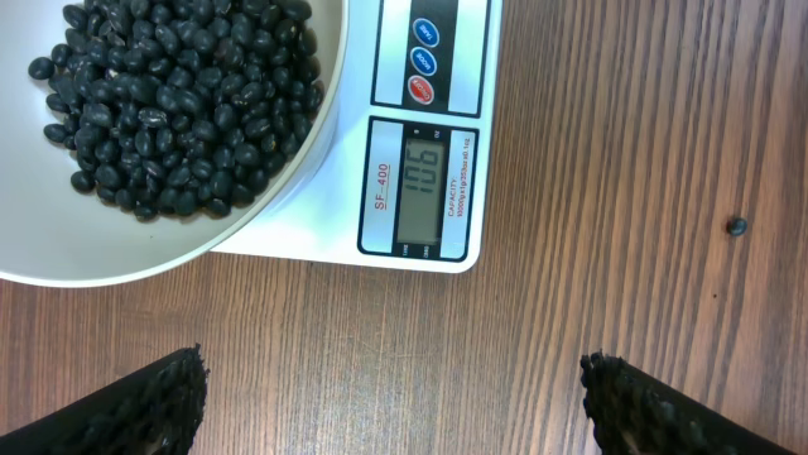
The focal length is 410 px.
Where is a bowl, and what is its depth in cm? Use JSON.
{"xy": [77, 244], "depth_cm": 15.1}
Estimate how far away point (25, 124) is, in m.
0.175
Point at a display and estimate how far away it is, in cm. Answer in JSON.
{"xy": [419, 210], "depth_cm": 20.4}
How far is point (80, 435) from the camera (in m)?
0.060
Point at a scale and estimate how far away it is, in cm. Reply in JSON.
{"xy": [385, 210], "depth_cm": 20.3}
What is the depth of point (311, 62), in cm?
17.7
